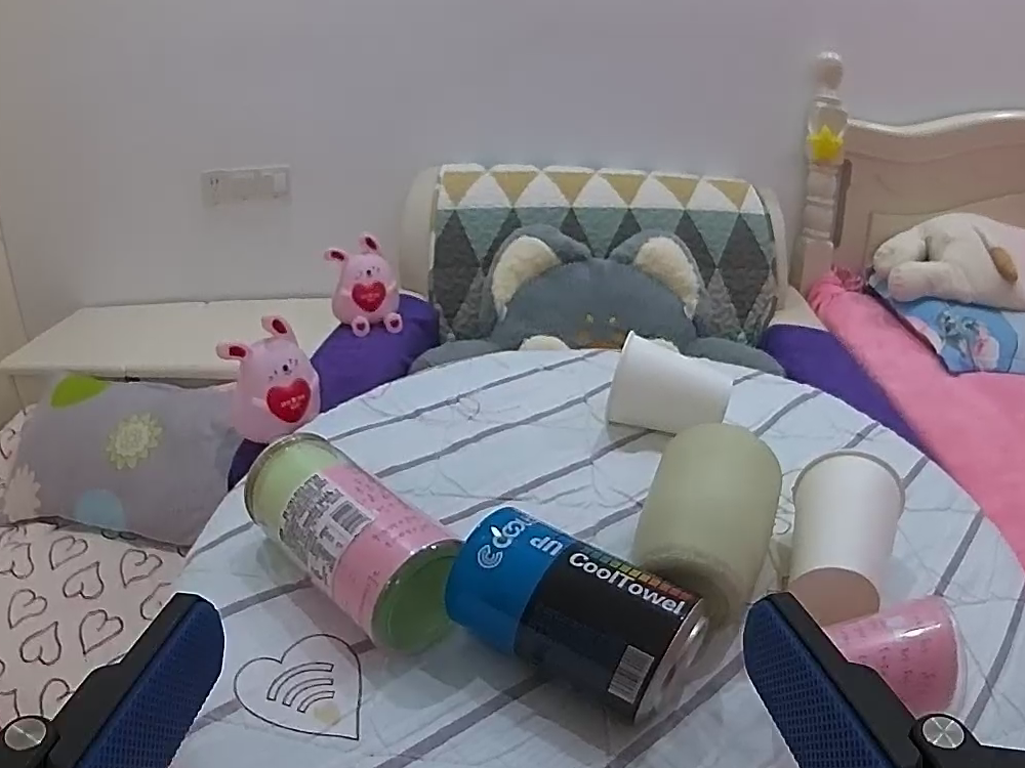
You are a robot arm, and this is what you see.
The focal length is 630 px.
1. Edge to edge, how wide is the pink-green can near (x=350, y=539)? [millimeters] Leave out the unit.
61
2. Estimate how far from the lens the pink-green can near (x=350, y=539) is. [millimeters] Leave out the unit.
291
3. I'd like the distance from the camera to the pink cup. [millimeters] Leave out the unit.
210
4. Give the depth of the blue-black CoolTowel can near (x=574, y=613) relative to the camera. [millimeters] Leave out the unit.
256
